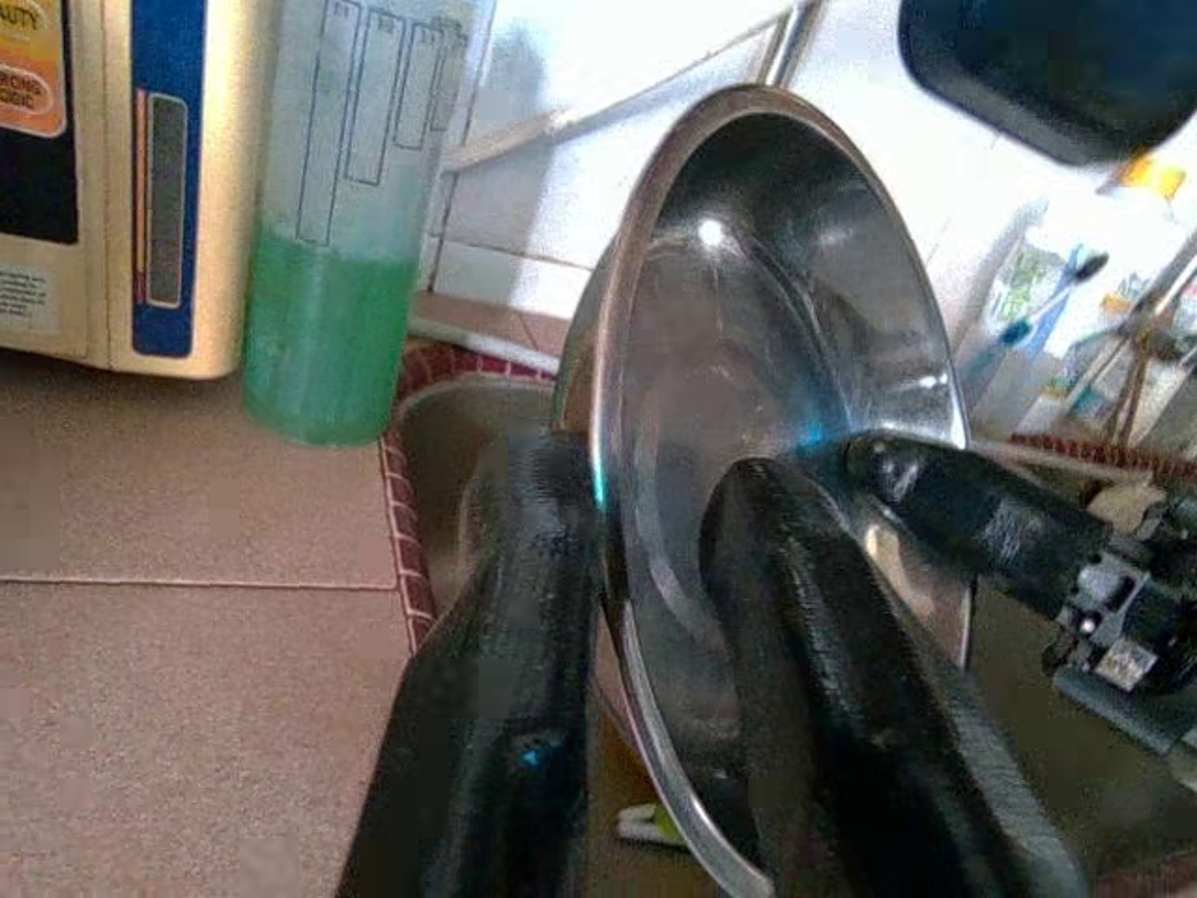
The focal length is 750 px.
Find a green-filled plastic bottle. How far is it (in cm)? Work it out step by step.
Location: (367, 79)
Edges: (260, 205), (424, 224)
Size in pixels = √((424 - 260)² + (224 - 205)²) = 165 px
Physical size ≈ 5.6 cm
Distance from the camera = focal length · physical size / size in pixels = 750 · 5.6 / 165 = 25.5 cm
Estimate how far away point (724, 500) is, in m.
0.098
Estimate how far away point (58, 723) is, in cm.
18.2
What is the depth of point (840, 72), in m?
0.492
